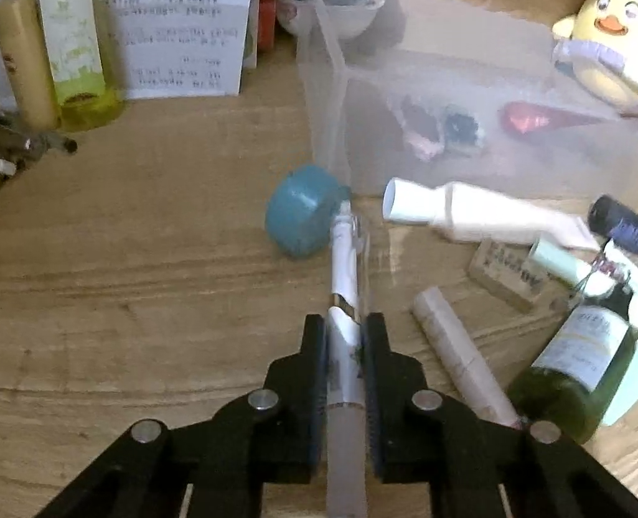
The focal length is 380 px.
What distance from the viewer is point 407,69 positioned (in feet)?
0.980

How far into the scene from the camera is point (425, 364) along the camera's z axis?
0.501ft

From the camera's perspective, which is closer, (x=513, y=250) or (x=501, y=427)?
(x=501, y=427)

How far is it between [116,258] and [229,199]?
2.63 inches

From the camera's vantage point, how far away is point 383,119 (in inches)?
6.22

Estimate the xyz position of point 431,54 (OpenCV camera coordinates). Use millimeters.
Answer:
(95, -176, 287)

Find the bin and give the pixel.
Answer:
[328,89]

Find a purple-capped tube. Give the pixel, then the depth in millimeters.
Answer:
(632, 228), 189 millimeters

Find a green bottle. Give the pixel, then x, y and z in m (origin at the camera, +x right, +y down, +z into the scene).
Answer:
[573, 363], at (0.090, 0.039, 0.111)

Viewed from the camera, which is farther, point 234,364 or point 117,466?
point 234,364

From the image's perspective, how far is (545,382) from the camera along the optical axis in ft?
0.375

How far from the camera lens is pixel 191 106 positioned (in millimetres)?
246

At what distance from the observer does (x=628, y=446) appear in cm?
12.6

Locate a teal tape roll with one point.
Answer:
[299, 209]

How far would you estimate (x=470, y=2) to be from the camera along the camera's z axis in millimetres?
358

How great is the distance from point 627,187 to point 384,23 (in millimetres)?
239

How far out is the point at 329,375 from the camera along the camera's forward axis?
10.6 cm

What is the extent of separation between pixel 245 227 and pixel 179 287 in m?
0.045

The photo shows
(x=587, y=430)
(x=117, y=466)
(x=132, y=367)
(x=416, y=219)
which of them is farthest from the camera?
(x=416, y=219)

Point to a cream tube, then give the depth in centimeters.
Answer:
(478, 211), 19.4 centimeters

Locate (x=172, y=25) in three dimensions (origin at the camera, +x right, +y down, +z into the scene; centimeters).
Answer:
(-10.3, -15.4, 20.9)

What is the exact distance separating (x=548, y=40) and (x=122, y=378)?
16.27 inches
